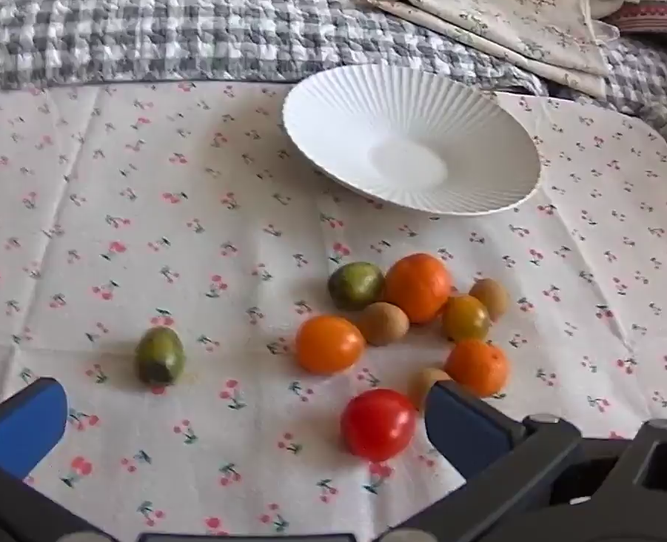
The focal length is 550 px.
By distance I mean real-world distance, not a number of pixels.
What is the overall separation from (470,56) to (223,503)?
0.516 metres

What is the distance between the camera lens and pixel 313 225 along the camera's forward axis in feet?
1.291

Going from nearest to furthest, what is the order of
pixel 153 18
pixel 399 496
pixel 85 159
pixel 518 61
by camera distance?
pixel 399 496 < pixel 85 159 < pixel 153 18 < pixel 518 61

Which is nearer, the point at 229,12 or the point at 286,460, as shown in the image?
the point at 286,460

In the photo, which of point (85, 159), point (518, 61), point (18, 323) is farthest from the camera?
point (518, 61)

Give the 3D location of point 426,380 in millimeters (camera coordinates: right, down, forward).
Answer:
(51, 59, 294)

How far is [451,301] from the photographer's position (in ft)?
1.108

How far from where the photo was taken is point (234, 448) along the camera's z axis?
27.2cm

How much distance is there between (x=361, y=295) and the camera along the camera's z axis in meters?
0.337

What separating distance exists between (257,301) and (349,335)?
0.067m

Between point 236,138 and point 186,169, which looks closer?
point 186,169

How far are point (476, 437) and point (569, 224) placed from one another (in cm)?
37.9

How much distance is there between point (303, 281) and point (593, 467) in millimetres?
279

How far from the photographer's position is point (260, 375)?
30.4cm

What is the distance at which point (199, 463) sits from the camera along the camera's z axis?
0.863ft

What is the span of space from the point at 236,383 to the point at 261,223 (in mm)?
131

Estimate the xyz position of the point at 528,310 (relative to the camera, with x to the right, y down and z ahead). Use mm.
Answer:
(136, 28, 366)

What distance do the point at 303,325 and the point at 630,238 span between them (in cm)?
31.8

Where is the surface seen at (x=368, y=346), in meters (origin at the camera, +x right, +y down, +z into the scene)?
(0.021, 0.045, 0.329)

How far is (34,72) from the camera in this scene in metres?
0.468

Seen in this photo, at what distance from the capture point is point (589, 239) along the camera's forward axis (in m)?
0.435

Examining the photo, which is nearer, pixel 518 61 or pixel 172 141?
pixel 172 141

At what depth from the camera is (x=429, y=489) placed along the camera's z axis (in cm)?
26.7
